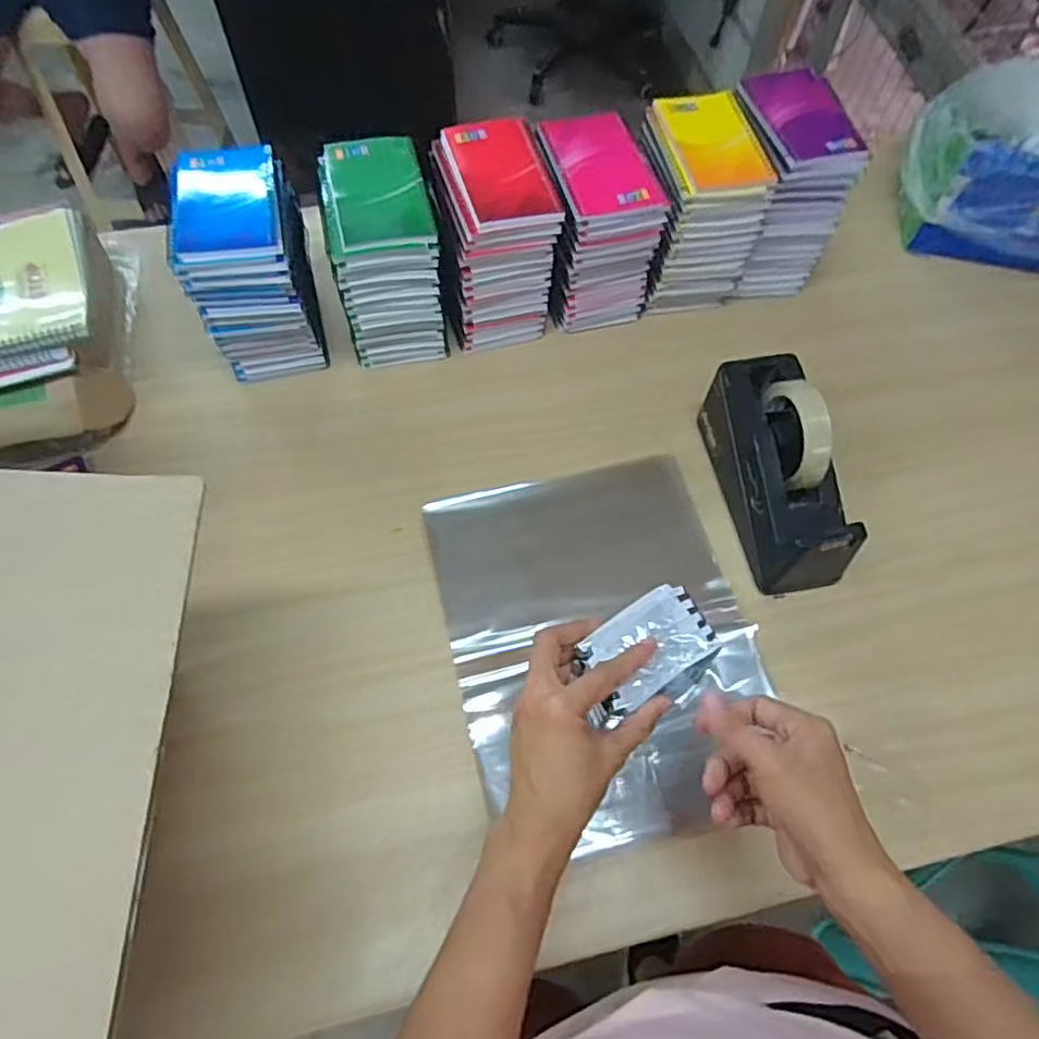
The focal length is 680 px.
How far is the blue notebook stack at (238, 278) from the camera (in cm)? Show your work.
Edges: (220, 149), (261, 381)
True size: about 22.9 cm
Size in the image = sqrt((261 - 220)^2 + (381 - 149)^2) = 236 px
Distance from the camera = focal length * true size / size in the image = 680 * 22.9 / 236 = 66.0 cm
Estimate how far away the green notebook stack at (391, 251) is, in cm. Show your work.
Edges: (369, 139), (396, 365)
True size: about 22.6 cm
Size in the image = sqrt((396 - 369)^2 + (365 - 139)^2) = 228 px
Distance from the camera = focal length * true size / size in the image = 680 * 22.6 / 228 = 67.4 cm
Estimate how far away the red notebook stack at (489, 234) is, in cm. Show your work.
Edges: (483, 120), (524, 343)
True size: about 22.9 cm
Size in the image = sqrt((524 - 483)^2 + (343 - 120)^2) = 227 px
Distance from the camera = focal length * true size / size in the image = 680 * 22.9 / 227 = 68.6 cm
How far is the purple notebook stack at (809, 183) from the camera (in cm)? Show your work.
Edges: (796, 69), (794, 295)
True size: about 24.0 cm
Size in the image = sqrt((796 - 794)^2 + (295 - 69)^2) = 226 px
Distance from the camera = focal length * true size / size in the image = 680 * 24.0 / 226 = 72.2 cm
